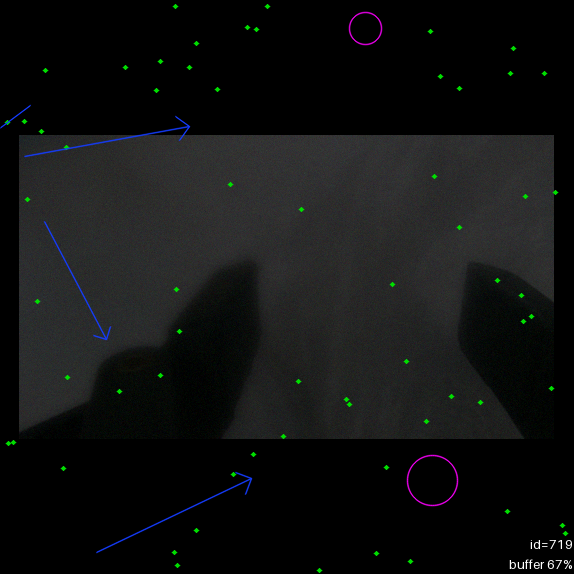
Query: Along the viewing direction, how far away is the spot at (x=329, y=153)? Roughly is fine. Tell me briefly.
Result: 0.14 m, roughly.
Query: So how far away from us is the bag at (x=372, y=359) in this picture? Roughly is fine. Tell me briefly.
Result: Close to 0.11 m.
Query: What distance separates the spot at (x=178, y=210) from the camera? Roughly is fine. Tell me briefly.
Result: About 0.14 m.
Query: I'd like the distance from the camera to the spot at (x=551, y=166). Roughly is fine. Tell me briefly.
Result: Close to 0.13 m.
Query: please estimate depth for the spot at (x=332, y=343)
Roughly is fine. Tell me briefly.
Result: Close to 0.11 m.
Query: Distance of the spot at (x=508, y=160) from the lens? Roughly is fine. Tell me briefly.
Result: About 0.13 m.
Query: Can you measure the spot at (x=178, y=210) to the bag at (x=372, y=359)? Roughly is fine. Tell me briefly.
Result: approx 0.09 m
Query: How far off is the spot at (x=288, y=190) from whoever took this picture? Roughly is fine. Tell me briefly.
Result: Roughly 0.14 m.
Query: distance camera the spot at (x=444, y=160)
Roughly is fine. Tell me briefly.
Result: Roughly 0.13 m.
